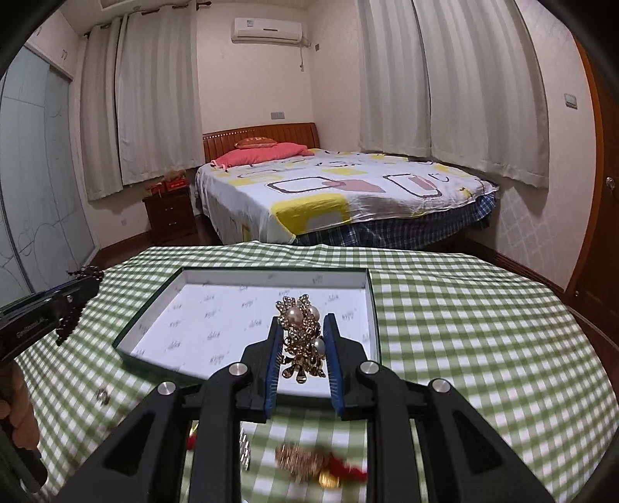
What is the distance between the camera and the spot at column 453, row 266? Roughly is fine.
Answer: 0.4 m
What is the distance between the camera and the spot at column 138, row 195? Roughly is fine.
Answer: 2.0 m
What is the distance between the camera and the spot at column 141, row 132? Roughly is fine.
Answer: 1.7 m
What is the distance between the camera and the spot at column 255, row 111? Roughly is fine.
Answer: 2.3 m
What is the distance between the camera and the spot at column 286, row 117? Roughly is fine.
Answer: 2.5 m
